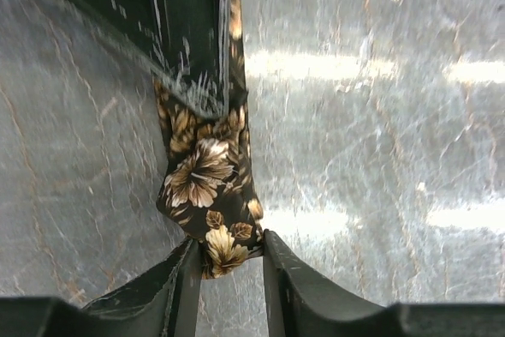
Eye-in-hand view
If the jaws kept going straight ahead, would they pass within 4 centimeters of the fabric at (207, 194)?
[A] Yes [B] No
A
